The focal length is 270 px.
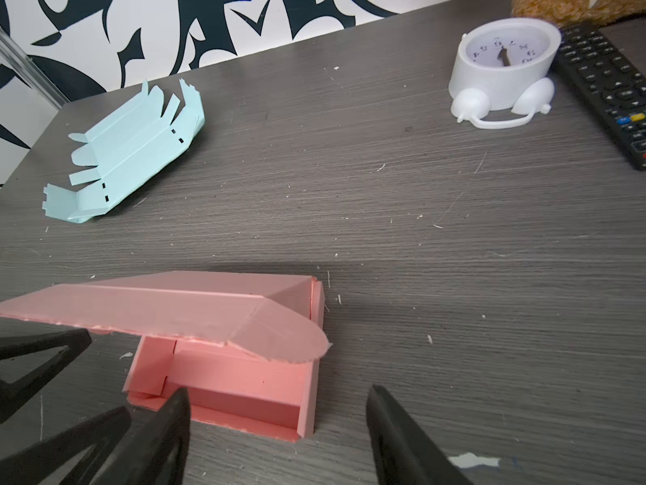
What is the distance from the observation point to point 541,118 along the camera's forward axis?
29.3 cm

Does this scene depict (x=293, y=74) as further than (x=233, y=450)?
Yes

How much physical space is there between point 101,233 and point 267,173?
0.859ft

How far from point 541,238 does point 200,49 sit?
638 millimetres

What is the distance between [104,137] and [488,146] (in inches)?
24.57

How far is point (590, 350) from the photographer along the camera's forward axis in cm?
19.9

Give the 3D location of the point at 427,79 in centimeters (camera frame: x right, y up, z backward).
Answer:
(12.4, 18.7, -35.7)

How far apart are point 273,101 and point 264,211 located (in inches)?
7.82

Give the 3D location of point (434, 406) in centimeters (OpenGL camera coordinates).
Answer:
(7.4, -10.4, -19.7)

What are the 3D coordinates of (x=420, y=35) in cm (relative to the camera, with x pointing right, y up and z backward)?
(13.1, 26.8, -40.4)

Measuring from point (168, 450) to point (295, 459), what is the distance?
0.165 m

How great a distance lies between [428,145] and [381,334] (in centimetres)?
19.3

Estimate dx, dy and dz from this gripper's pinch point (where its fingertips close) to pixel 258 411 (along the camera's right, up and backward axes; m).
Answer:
(-0.038, -0.074, -0.115)

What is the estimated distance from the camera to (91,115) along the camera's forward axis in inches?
22.30

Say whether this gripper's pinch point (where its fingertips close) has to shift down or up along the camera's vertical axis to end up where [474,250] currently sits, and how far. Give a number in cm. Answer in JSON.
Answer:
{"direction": "up", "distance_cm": 4.5}

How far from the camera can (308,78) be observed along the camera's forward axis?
42.1 cm

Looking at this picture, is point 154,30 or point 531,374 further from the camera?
point 154,30

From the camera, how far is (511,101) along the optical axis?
0.303m

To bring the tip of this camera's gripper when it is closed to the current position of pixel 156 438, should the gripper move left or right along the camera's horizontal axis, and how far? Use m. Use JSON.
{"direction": "left", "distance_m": 0.026}

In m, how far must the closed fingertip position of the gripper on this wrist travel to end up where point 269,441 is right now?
0.144

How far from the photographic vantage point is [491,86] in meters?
0.301

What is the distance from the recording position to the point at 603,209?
24.1 cm

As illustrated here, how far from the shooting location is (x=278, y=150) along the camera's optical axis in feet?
1.163

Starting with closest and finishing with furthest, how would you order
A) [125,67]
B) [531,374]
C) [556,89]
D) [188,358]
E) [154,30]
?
[531,374] → [188,358] → [556,89] → [154,30] → [125,67]

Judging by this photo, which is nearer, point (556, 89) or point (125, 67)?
point (556, 89)

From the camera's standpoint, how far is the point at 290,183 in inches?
12.68

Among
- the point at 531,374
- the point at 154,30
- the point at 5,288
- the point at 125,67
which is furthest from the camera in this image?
the point at 125,67
